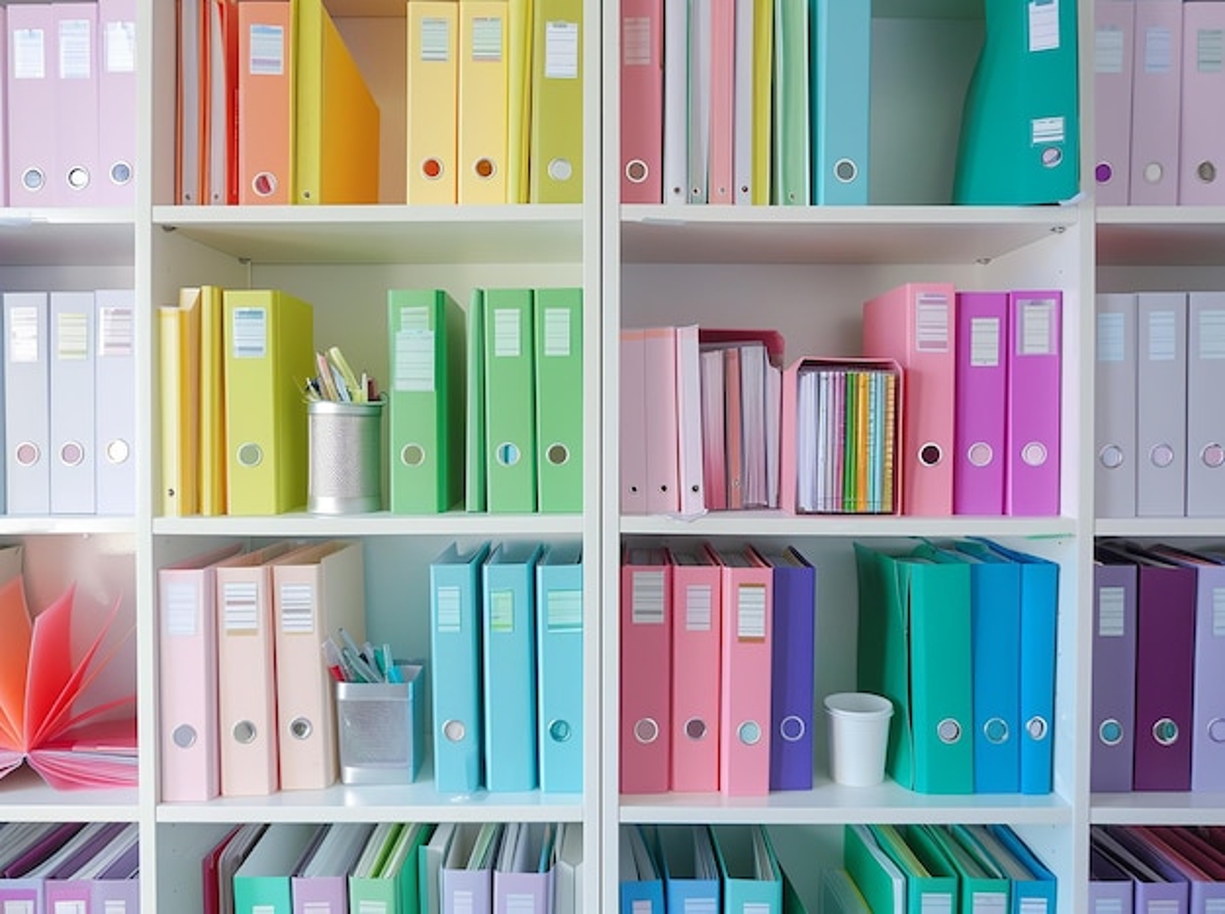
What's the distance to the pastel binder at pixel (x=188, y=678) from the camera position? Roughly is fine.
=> About 158 cm.
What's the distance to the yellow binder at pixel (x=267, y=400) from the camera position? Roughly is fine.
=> About 160 cm.
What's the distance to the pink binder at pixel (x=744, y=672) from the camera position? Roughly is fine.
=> About 159 cm.
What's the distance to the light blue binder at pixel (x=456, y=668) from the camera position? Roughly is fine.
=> About 161 cm.
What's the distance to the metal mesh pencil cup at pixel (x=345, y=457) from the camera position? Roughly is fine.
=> About 163 cm.
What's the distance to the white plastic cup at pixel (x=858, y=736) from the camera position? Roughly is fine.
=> About 165 cm.
